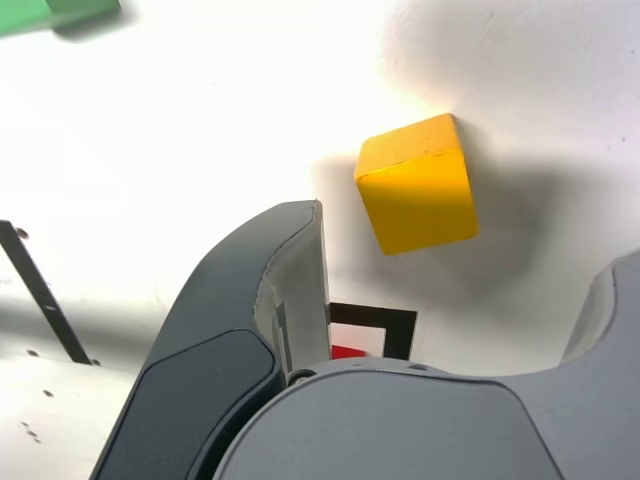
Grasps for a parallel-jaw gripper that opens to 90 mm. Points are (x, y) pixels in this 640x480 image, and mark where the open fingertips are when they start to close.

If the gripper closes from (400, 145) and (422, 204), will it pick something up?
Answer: No

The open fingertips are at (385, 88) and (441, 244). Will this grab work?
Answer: Yes

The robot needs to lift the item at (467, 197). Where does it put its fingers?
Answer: [[350, 192], [490, 154]]

